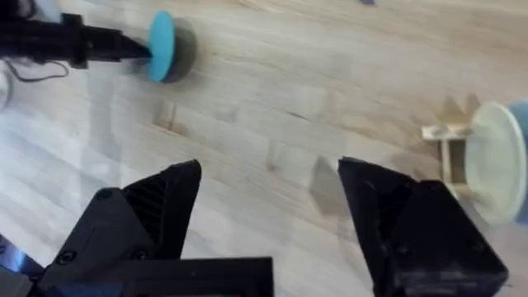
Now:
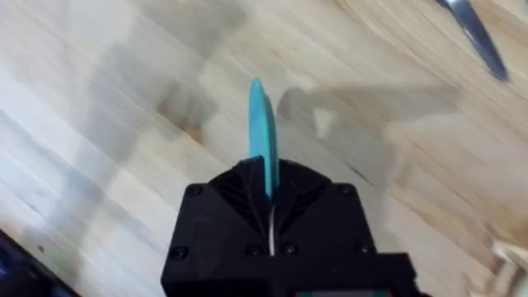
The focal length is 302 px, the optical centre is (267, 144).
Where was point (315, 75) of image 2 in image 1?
[244, 57]
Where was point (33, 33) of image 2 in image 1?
[76, 104]
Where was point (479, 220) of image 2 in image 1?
[405, 117]
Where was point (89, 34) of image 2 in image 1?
[106, 91]
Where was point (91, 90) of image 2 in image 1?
[112, 127]
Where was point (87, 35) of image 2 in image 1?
[105, 92]
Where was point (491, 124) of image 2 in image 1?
[381, 38]
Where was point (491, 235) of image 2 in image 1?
[419, 125]
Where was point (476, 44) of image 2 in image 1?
out of view
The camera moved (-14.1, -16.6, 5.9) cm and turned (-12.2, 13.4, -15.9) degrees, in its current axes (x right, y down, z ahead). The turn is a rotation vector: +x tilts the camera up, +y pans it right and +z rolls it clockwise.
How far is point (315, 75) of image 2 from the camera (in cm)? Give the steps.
In image 1: (244, 57)
Lens distortion: small
With the camera's turn undone = (244, 57) rotated by (12.2, -13.4, 15.9) degrees = (204, -37)
Disparity in y = -37 − 75 = -112 px
Pixels from centre = -37 − 144 = -181 px
Depth = (focal length × move down − pixels from centre × move ahead) ÷ disparity = (302 × (-16.6) − (-181) × 5.9) ÷ (-112) = (-5013.2 − (-1067.9)) ÷ (-112) = -3945.3 ÷ (-112) = 35.2 cm
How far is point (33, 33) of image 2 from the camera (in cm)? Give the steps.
In image 1: (76, 104)
Lens distortion: small
With the camera's turn undone = (76, 104) rotated by (12.2, -13.4, 15.9) degrees = (-29, -60)
Disparity in y = -60 − 33 = -93 px
Pixels from centre = -60 − 144 = -204 px
Depth = (focal length × move down − pixels from centre × move ahead) ÷ disparity = (302 × (-16.6) − (-204) × 5.9) ÷ (-93) = (-5013.2 − (-1203.6)) ÷ (-93) = -3809.6 ÷ (-93) = 41.0 cm
